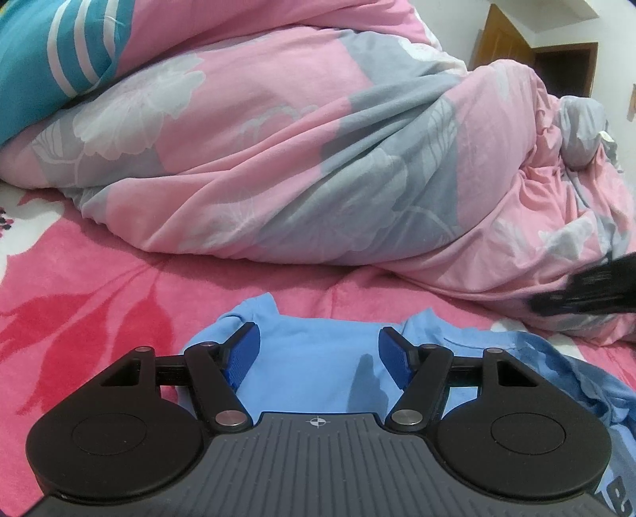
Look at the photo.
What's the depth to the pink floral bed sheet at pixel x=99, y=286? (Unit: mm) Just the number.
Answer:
156
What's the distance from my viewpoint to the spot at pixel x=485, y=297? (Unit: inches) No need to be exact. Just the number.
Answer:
10
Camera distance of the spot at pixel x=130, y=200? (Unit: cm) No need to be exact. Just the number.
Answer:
18
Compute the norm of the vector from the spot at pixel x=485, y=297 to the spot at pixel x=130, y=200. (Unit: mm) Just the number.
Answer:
321
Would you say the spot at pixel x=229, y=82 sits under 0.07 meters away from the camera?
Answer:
Nope
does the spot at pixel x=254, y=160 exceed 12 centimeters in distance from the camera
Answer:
Yep
